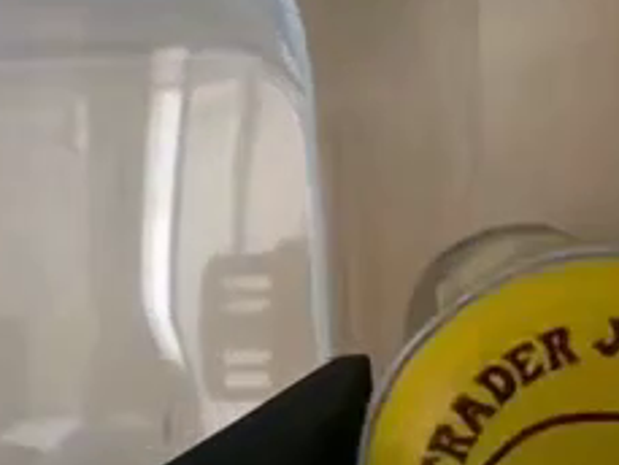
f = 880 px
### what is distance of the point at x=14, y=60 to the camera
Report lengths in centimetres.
19.4

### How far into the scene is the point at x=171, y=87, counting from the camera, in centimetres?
19.1

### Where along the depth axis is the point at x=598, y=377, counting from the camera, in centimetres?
7.6

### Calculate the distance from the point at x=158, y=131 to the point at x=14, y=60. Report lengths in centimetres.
3.2

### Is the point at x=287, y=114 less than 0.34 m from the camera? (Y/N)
Y.

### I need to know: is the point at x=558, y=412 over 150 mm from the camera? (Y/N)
N.

